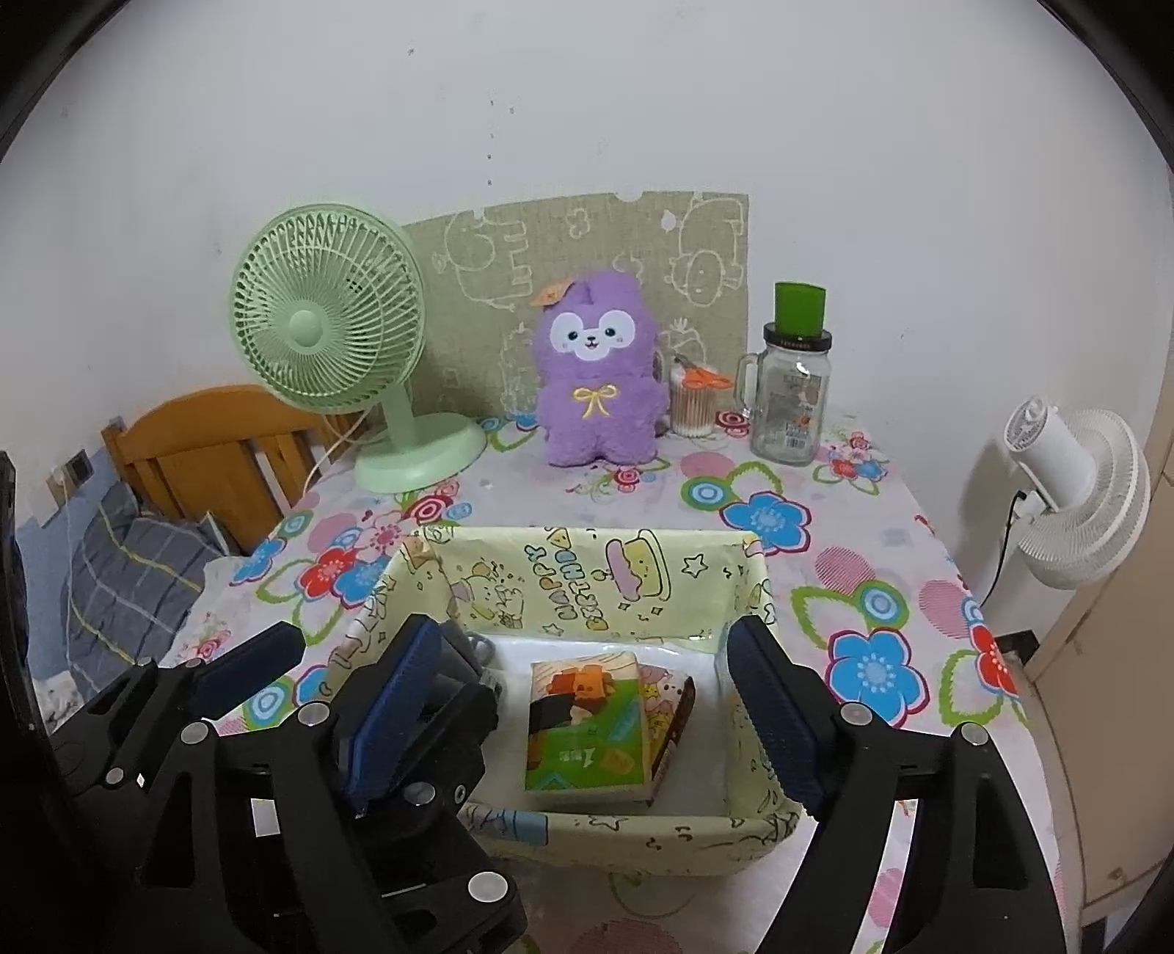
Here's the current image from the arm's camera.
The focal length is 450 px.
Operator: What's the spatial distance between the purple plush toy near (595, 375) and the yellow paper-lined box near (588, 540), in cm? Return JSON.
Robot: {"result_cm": 25.6}
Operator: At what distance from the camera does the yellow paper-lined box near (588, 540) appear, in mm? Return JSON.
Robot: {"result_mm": 236}
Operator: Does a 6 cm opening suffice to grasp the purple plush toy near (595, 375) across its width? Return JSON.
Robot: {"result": false}
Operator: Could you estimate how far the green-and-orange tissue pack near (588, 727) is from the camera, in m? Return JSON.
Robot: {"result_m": 0.184}
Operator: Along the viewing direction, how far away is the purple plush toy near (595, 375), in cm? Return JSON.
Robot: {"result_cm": 44.5}
